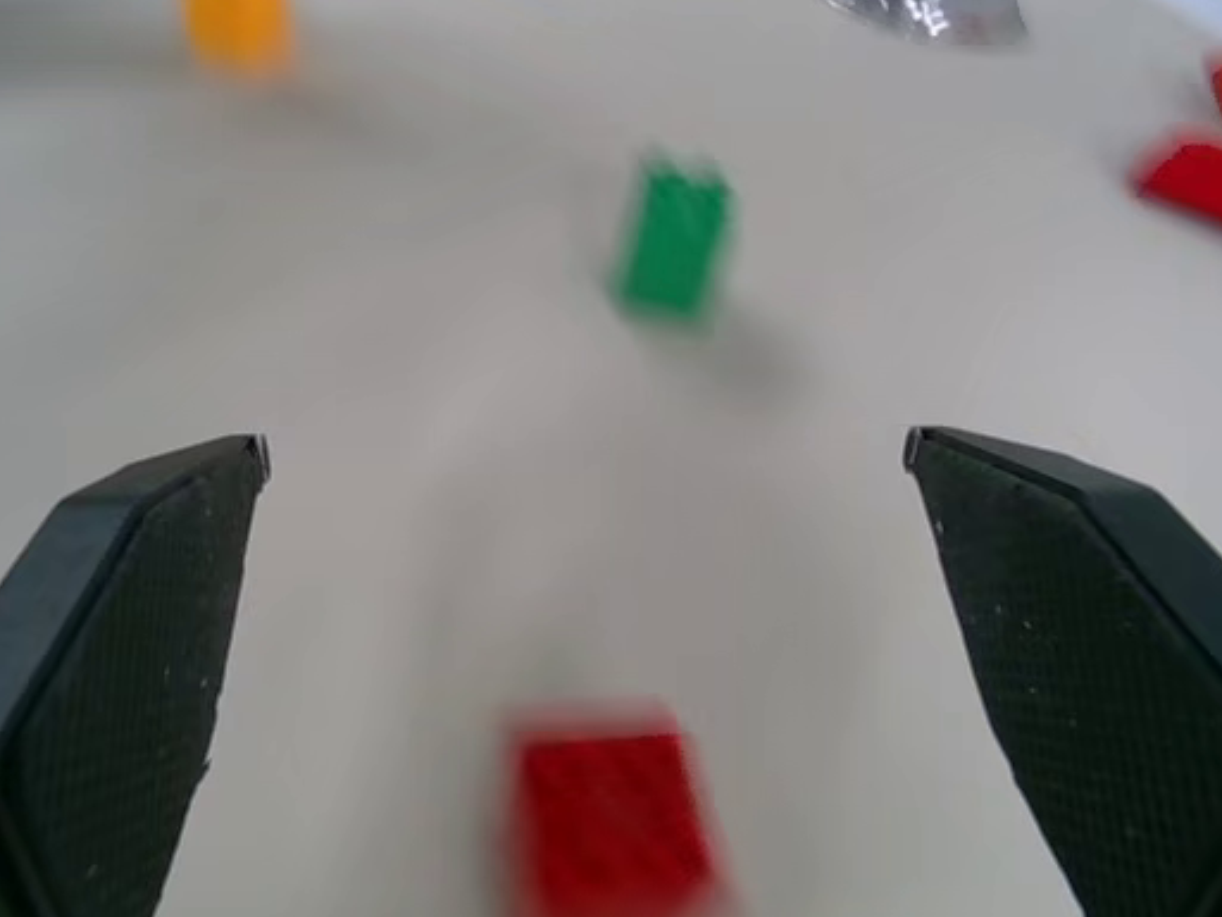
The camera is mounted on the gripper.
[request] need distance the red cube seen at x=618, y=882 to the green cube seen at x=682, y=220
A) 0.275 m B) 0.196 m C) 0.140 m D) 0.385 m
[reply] B) 0.196 m
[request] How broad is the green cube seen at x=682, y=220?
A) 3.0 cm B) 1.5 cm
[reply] A) 3.0 cm
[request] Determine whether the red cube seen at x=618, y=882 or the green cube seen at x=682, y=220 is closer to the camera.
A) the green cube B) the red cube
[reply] B) the red cube
